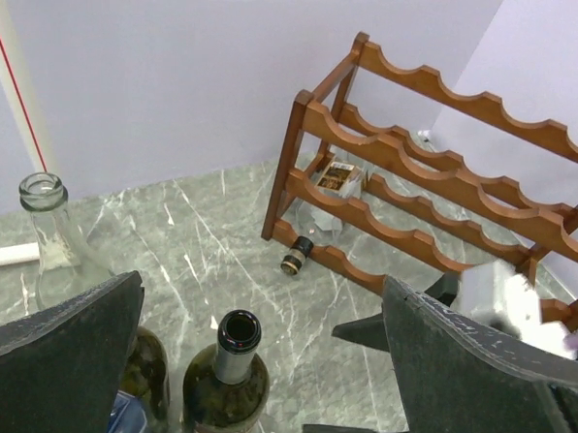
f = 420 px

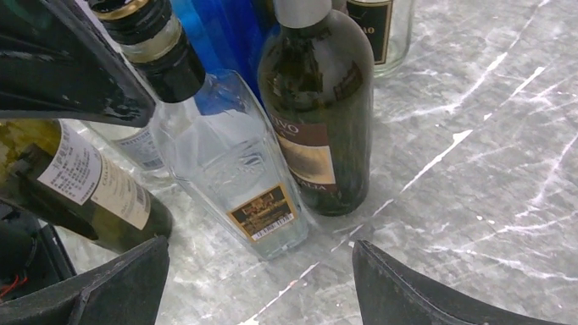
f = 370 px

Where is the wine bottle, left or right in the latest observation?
Left.
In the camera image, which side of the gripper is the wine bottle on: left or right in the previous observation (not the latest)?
Left.
